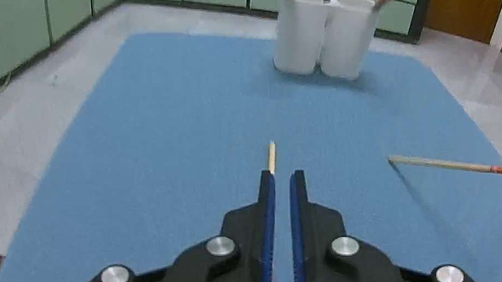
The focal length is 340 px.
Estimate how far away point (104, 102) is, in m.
0.398
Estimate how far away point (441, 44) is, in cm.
238.4
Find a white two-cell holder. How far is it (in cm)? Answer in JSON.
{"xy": [301, 21], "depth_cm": 47.9}
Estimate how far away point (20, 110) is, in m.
1.072
